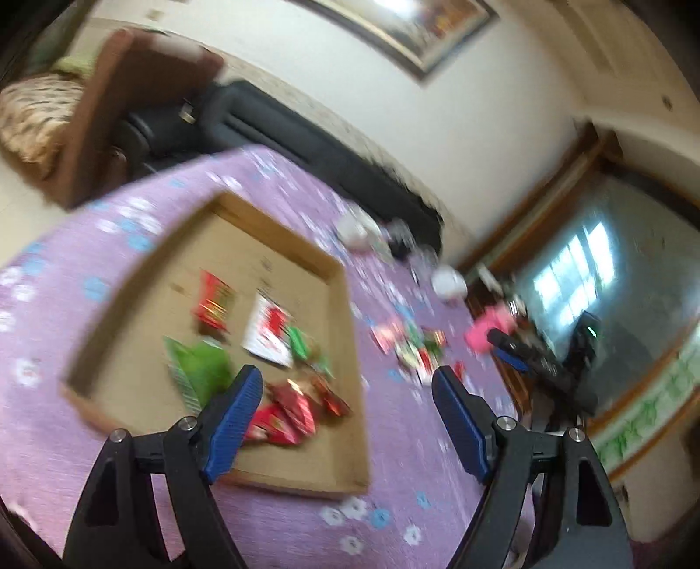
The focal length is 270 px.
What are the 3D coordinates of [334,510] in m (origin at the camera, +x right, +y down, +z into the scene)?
(-0.010, 0.162, 0.156)

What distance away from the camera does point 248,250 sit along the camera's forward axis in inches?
12.28

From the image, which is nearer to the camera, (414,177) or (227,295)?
(227,295)

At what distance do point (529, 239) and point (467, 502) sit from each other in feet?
5.655

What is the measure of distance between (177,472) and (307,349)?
0.192 m

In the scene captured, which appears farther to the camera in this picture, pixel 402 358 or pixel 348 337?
pixel 402 358

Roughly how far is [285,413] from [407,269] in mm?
628

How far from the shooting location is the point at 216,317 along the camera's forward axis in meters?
0.193

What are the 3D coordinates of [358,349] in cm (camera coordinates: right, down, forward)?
(1.5, 6.7, 33.7)

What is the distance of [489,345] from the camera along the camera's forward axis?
64.4 centimetres

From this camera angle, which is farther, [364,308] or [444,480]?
[364,308]

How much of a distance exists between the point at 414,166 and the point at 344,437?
1.858 m

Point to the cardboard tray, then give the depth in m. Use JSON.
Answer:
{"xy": [350, 394], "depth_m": 0.233}

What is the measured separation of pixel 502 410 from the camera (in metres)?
0.521

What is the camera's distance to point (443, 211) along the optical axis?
188.2 cm

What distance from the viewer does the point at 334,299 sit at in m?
0.352

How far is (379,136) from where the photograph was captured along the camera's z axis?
156.0 centimetres

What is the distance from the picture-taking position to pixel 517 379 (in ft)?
3.422
